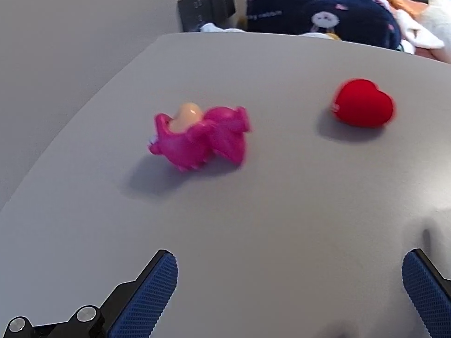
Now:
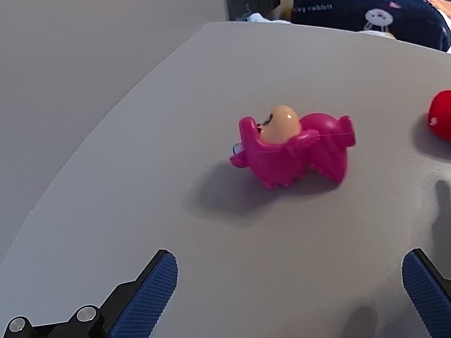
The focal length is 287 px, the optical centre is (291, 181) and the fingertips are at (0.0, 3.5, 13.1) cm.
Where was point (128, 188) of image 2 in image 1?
[79, 177]
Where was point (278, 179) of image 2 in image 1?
[187, 163]
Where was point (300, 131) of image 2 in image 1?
[199, 121]
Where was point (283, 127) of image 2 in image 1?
[184, 119]
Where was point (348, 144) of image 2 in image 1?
[243, 130]
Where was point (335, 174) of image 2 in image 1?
[234, 157]
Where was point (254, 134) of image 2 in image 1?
[164, 126]
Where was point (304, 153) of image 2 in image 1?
[203, 140]
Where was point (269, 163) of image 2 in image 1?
[181, 150]
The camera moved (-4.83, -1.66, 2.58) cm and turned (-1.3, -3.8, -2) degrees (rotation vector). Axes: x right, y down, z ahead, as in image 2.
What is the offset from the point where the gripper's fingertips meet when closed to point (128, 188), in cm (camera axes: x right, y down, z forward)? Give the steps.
Match in image 1: (79, 177)
Lens distortion: too large to triangulate
Depth ≈ 16.8 cm
Right of the camera ≈ -10.8 cm
Down from the camera ≈ 0.5 cm
From the fingertips = (right, down, depth) - fingertips = (-10.8, 0.5, 16.8) - (0.0, 3.5, 13.1) = (-10.8, -3.0, 3.7) cm
Between the fingers? no
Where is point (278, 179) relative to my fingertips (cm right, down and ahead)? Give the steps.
Match in image 1: (187, 163)
Lens distortion: too large to triangulate
Depth ≈ 15.2 cm
Right of the camera = (x - centre x) × depth / focal length = (278 - 291) × 15.2 / 287 = -0.7 cm
Down from the camera = (y - centre y) × depth / focal length = (179 - 181) × 15.2 / 287 = -0.1 cm
From the fingertips = (right, down, depth) - fingertips = (-0.7, -0.1, 15.2) - (0.0, 3.5, 13.1) = (-0.7, -3.6, 2.1) cm
Between the fingers? no
